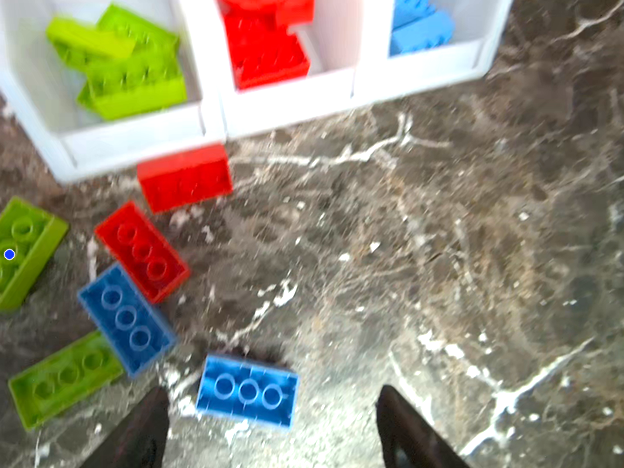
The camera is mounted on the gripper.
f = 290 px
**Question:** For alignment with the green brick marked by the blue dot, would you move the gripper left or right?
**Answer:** left

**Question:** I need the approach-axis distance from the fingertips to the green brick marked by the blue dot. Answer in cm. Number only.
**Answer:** 11.3

